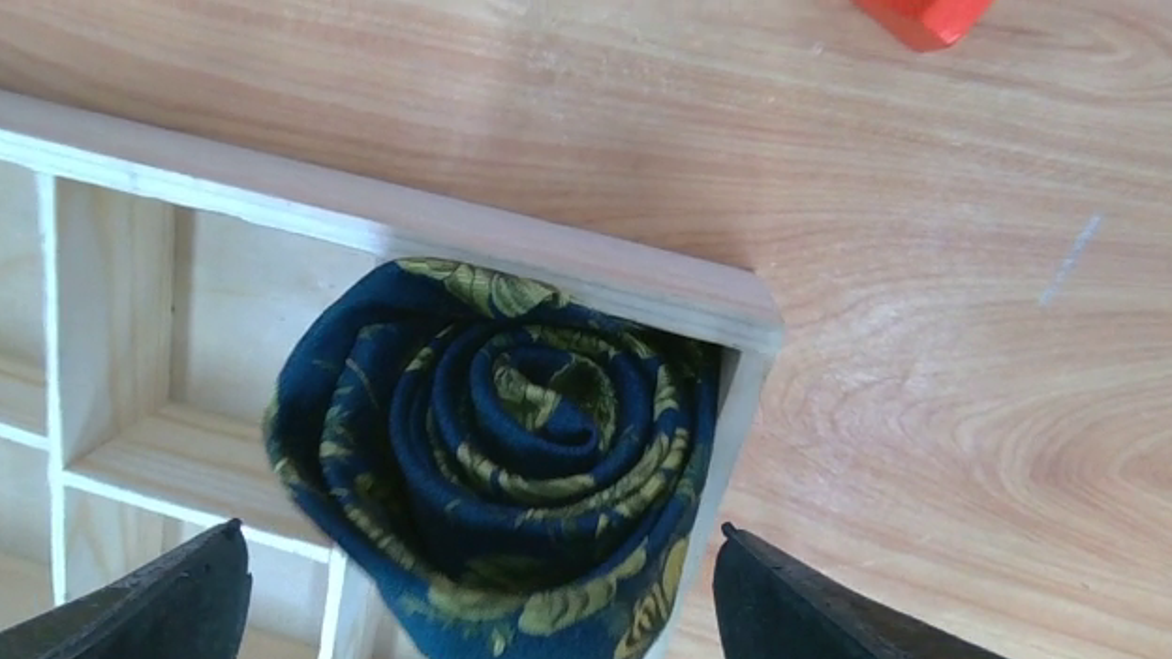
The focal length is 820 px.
If the image were cropped to keep only x >= width / 2, would the part of the wooden box at pixel column 6, row 282 be cut out?
yes
If a marble started at the wooden box at pixel column 6, row 282 and rolled straight toward the left edge of the photo, would it cross the photo's centre line?
no
